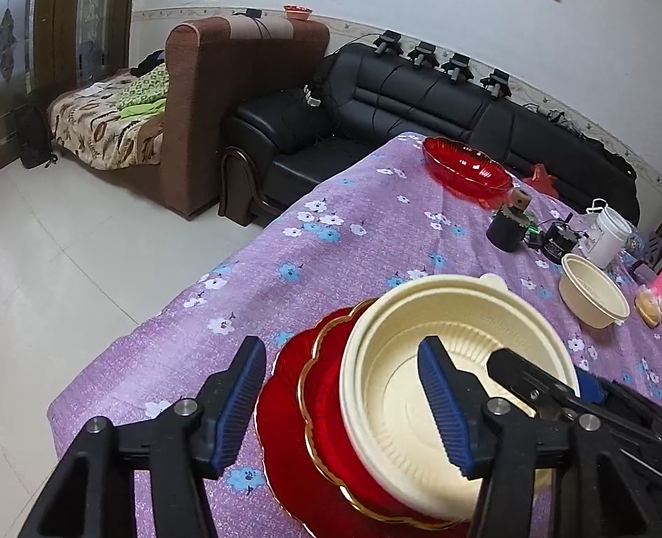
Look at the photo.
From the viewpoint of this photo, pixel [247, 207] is 1436 mm away.
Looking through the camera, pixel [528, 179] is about 1100 mm away.
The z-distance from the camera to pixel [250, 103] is 1246 mm.
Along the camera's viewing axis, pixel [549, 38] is 1046 mm out.
